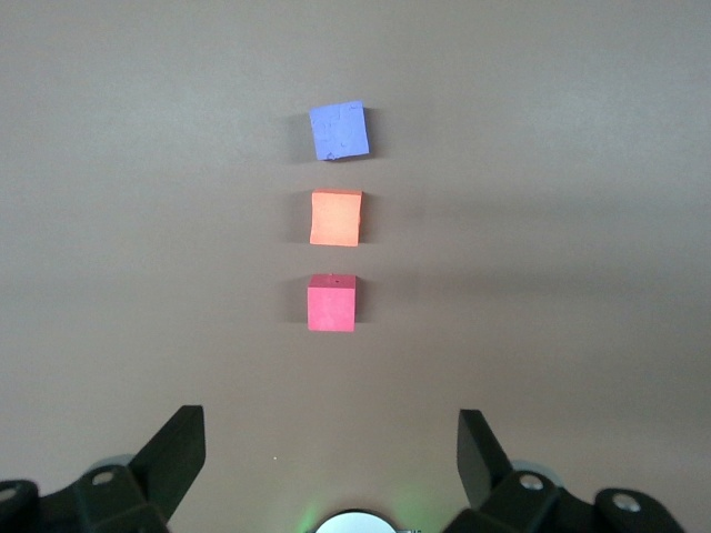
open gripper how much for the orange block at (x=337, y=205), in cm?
5.6
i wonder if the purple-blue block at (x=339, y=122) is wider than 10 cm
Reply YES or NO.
NO.
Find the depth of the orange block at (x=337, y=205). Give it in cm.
51.9
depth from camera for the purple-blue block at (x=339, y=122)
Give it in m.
0.492
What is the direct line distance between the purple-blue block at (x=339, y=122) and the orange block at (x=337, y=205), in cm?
9.5
